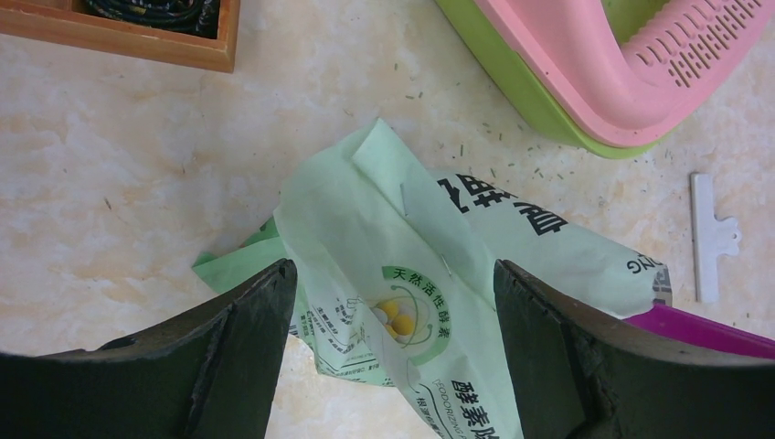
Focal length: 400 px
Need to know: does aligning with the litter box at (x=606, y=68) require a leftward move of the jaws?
no
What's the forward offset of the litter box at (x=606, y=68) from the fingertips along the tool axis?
17 centimeters
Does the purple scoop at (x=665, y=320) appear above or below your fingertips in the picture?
below
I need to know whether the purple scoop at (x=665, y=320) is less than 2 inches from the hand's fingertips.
no
